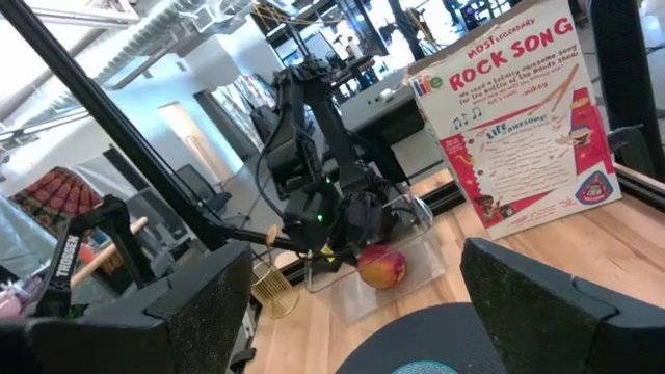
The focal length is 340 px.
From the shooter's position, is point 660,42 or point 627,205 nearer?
point 627,205

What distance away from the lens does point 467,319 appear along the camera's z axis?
47.2 cm

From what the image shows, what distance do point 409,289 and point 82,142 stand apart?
5117 mm

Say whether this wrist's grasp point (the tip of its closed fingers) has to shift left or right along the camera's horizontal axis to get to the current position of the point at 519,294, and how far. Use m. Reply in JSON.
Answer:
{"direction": "right", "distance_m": 0.035}

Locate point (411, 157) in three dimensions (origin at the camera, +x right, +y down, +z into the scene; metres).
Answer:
(0.767, -0.294, 3.157)

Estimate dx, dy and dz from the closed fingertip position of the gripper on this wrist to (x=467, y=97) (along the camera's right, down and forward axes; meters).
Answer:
(0.174, -0.142, 0.342)

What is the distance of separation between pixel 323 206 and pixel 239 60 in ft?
17.232

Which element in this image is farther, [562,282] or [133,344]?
[562,282]

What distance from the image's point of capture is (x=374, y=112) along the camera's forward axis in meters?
1.109

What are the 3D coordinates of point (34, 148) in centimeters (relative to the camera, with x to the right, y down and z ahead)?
(-373.6, -51.4, 420.4)

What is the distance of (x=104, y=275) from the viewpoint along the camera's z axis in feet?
8.765

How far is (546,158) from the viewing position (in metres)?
0.483

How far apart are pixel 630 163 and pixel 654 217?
15.2cm

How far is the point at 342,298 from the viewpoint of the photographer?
2.044 feet

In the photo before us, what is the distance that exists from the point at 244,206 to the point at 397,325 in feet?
14.042

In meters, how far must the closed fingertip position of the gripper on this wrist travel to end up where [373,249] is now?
0.514

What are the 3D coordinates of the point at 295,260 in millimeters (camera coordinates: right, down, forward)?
(-92, 190, 891)

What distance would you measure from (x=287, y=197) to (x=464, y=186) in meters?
0.281

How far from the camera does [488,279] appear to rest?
92 millimetres

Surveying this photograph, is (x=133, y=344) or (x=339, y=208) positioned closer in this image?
(x=133, y=344)

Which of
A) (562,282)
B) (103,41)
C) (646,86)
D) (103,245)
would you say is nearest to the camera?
(562,282)

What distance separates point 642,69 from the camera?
4.034 feet

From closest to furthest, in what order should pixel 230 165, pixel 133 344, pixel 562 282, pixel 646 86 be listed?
pixel 133 344, pixel 562 282, pixel 646 86, pixel 230 165

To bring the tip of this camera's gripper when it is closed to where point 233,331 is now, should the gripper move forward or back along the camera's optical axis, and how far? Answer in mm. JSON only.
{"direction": "back", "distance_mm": 19}

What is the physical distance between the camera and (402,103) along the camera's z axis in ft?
3.540

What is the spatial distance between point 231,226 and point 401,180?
0.613 m

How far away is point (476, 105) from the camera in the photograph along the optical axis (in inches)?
17.96
